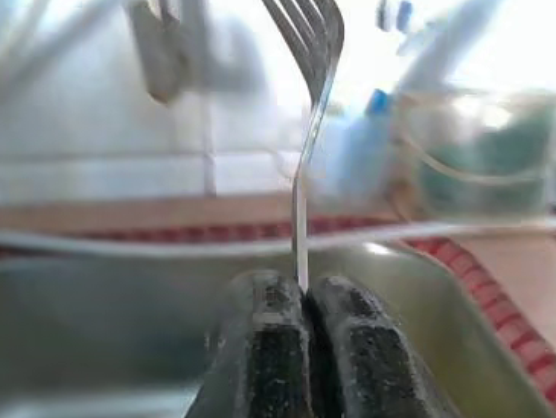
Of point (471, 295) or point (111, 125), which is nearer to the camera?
point (471, 295)

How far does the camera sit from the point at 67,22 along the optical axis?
0.46 metres

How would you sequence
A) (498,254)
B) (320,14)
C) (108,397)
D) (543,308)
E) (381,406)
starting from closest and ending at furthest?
1. (381,406)
2. (320,14)
3. (543,308)
4. (498,254)
5. (108,397)

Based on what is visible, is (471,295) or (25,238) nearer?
(471,295)

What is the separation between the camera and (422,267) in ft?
1.44

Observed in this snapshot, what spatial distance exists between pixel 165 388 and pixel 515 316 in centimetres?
27.5

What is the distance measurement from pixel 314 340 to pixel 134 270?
0.39m

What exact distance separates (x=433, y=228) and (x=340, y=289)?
37.0 centimetres

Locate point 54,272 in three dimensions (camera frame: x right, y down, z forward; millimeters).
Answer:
(-164, 46, 442)

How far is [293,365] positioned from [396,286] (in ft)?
1.30

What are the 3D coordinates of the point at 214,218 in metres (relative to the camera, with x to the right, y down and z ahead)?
(-0.050, 0.008, 0.481)

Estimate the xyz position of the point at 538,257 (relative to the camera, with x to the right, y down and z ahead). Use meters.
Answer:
(0.175, 0.033, 0.419)

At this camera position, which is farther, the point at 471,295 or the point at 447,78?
the point at 447,78

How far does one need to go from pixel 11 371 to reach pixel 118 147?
19.4cm

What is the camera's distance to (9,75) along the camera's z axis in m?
0.47

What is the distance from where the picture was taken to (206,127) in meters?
0.51

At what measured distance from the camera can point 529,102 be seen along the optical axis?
0.42m

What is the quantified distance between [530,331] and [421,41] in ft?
0.84

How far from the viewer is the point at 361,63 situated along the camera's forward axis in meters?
0.49

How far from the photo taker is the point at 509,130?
0.41m

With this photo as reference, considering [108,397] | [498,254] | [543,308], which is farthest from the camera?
[108,397]

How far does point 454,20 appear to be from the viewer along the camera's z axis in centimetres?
49.5

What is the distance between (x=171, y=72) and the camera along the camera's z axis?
417mm
